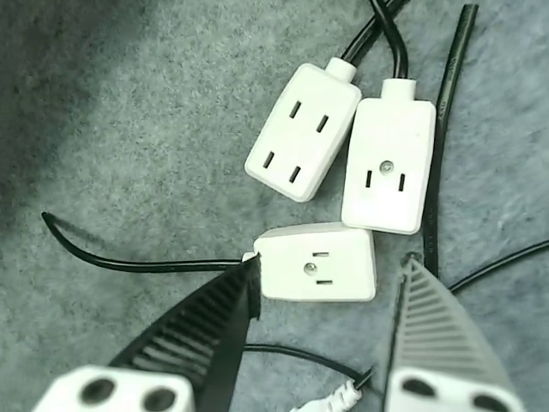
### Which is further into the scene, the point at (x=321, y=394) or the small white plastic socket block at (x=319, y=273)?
The point at (x=321, y=394).

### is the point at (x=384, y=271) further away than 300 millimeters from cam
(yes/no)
No.

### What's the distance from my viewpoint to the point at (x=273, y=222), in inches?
7 inches.

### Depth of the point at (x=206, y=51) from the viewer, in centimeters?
17 centimeters.

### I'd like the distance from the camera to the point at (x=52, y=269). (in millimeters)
223 millimeters.

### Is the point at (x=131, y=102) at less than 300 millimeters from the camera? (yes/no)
Yes.

